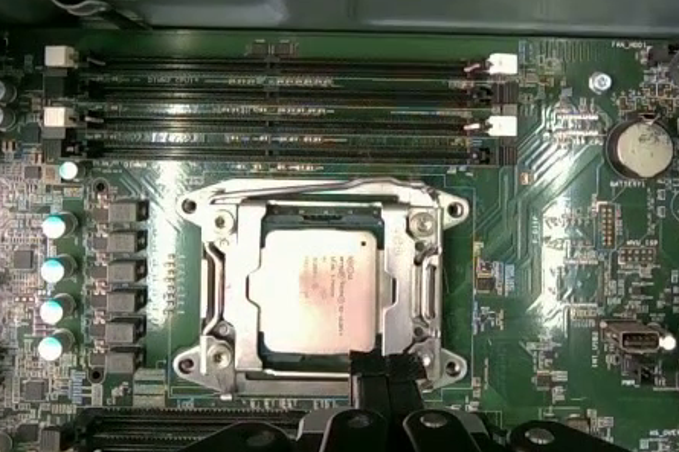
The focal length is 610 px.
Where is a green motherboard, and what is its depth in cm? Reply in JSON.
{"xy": [562, 245], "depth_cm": 21.5}
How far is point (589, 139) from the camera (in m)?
0.217
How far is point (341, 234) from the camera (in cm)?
20.6
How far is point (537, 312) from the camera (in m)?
0.214
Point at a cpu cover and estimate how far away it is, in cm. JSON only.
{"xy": [223, 275], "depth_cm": 20.8}
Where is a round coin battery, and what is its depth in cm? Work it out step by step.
Location: (641, 147)
Edges: (606, 148), (673, 148)
Size in pixels = 673 − 606 = 67 px
Real size ≈ 2.3 cm
Distance from the camera = focal length × real size ÷ size in pixels = 610 × 2.3 ÷ 67 = 20.9 cm
